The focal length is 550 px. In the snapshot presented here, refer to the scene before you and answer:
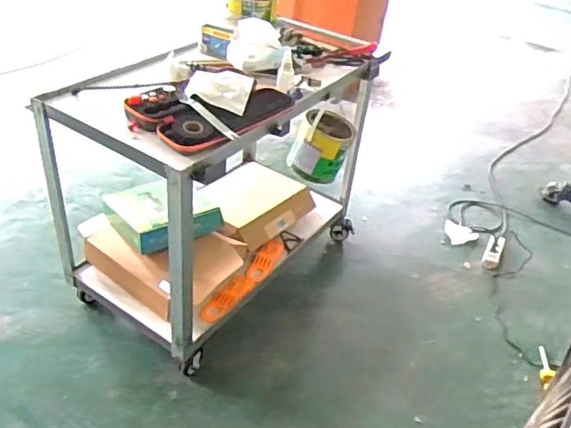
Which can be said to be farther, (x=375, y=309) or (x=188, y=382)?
(x=375, y=309)

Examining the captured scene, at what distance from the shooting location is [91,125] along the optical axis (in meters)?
1.214

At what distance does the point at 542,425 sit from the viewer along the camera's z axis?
1.066 m

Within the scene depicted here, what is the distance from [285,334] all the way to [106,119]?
2.835 ft

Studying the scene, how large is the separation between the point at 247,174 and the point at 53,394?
3.025ft

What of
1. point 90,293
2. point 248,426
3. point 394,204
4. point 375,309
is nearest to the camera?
point 248,426

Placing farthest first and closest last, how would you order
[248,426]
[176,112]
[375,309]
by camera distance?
[375,309] → [248,426] → [176,112]

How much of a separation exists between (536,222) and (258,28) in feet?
5.077

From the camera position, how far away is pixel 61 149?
212.5 cm

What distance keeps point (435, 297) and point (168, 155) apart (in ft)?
4.021

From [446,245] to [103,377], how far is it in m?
1.334

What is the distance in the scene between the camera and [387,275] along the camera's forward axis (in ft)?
6.737

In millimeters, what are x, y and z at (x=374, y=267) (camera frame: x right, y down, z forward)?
(331, 198, 2069)

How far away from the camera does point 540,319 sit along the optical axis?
6.064ft

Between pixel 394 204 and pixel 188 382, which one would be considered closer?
pixel 188 382

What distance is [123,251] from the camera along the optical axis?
1.672 meters

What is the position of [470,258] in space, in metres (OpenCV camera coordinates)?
(0.703, 0.168, 2.114)

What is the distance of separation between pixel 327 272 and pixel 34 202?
1208 millimetres

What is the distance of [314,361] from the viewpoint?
5.522 ft

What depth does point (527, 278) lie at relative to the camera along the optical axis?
6.763ft

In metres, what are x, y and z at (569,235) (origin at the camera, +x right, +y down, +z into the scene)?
(1.182, 0.090, 2.333)

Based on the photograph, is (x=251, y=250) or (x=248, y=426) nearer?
(x=248, y=426)

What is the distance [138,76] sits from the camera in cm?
142.6
